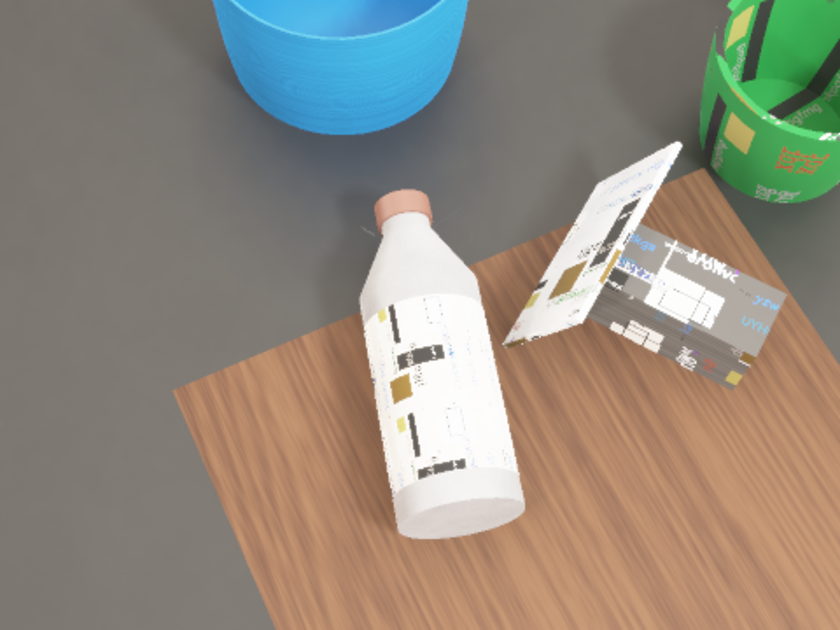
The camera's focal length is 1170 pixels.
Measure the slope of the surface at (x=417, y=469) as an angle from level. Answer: approx. 38 deg
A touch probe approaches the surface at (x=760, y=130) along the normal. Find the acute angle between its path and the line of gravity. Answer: approx. 87 deg
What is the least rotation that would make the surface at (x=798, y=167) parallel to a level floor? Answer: approx. 83 deg
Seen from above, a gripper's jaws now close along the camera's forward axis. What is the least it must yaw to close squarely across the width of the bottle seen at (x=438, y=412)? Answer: approx. 80 deg
